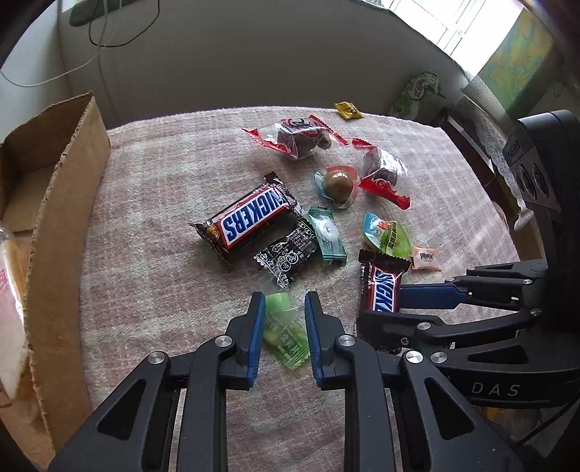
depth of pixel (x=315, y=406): 11.2 centimeters.
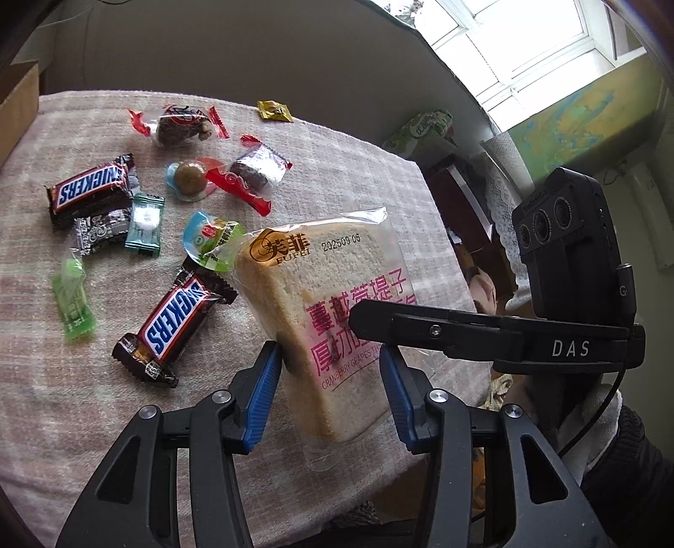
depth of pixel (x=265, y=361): 9.6 centimeters.
